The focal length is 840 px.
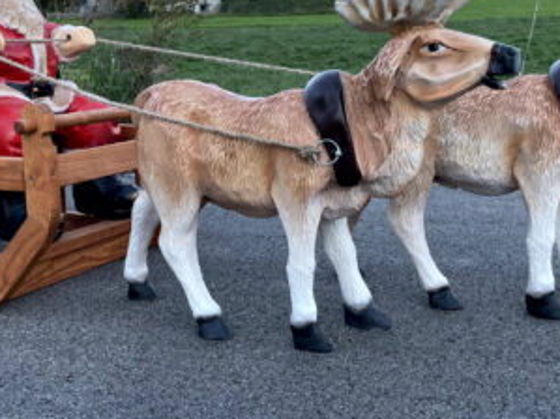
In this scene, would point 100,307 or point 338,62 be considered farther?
point 338,62

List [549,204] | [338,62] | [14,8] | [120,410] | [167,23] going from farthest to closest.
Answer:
[338,62], [167,23], [14,8], [549,204], [120,410]

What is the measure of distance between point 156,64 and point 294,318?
5193mm

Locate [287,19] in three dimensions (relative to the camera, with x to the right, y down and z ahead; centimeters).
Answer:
(27, -673, 2925)

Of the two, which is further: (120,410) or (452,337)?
(452,337)

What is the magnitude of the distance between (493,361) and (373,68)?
3.19 ft

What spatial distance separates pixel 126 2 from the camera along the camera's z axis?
7.82 m

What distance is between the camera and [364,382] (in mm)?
2532

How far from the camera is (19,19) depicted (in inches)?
149

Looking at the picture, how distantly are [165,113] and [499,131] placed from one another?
113 centimetres

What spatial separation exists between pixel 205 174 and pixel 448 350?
965mm

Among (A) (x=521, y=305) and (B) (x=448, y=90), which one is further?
(A) (x=521, y=305)

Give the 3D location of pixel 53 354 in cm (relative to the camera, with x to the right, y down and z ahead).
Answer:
(-76, 48, 281)

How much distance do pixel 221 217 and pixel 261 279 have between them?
1.37 m

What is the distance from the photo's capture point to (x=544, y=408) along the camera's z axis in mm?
2352

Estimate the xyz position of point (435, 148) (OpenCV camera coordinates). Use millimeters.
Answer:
(534, -212, 2907)

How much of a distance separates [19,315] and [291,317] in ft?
3.58

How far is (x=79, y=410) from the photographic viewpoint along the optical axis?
2.40 m

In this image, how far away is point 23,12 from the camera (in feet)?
12.4

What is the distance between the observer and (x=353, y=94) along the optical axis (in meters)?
2.64

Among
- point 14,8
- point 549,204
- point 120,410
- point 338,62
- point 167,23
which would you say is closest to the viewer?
point 120,410

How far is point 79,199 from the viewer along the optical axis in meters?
4.07

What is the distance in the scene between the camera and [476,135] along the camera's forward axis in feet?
9.46
